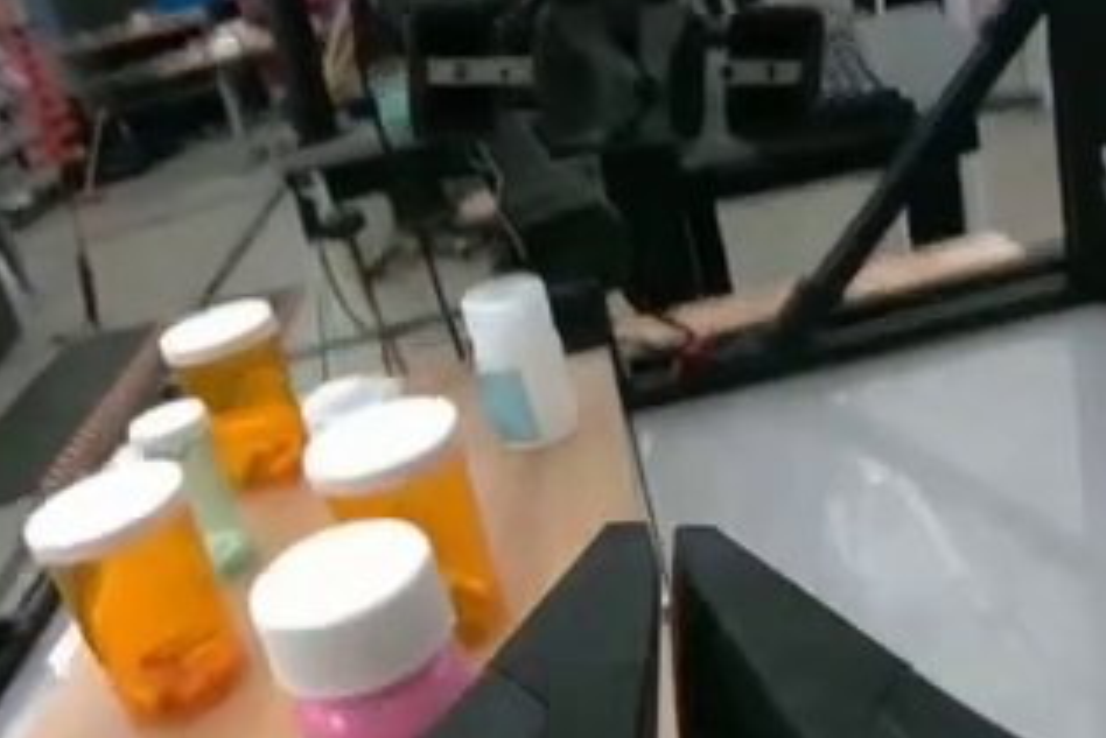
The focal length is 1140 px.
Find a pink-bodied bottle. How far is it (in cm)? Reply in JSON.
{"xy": [351, 610], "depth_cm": 23.2}
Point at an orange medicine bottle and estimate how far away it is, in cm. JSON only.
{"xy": [110, 536], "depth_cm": 33.1}
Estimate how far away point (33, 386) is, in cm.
299.8
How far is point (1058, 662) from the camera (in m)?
0.427
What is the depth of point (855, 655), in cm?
7.6
